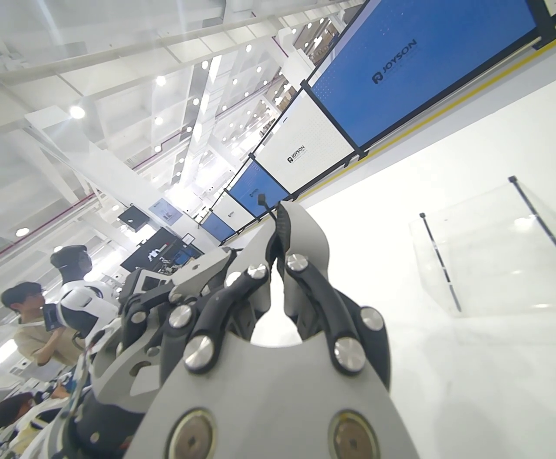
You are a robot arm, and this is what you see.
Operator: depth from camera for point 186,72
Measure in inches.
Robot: Around 165.4 in.
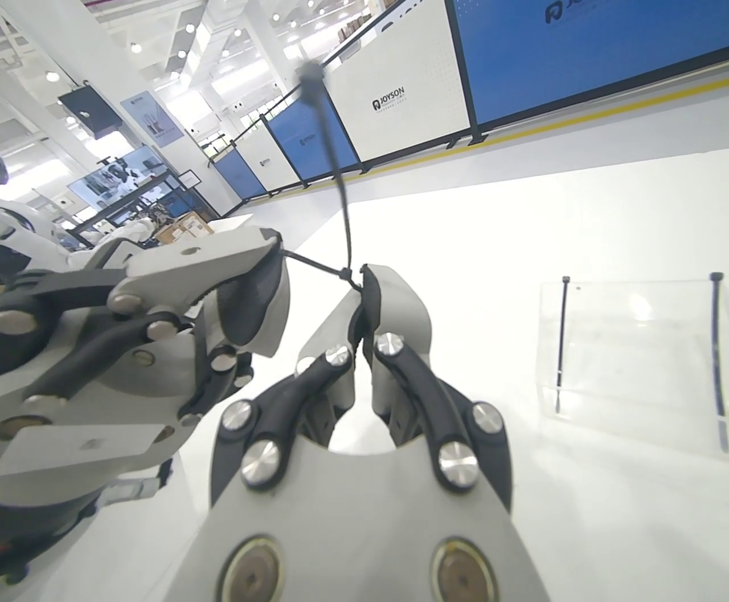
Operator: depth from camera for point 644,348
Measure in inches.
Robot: Around 7.2 in.
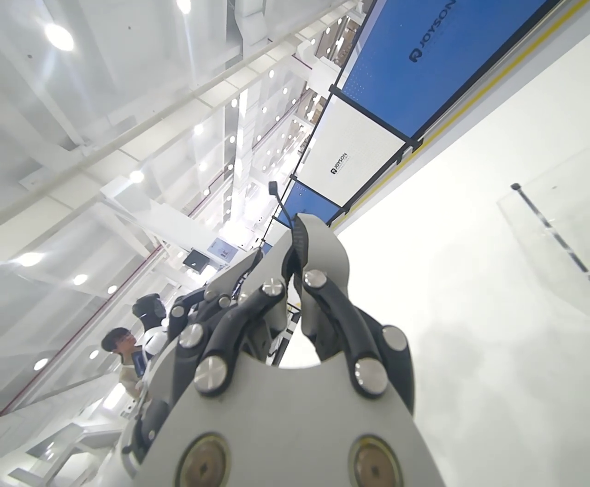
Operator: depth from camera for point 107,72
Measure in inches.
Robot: Around 117.3 in.
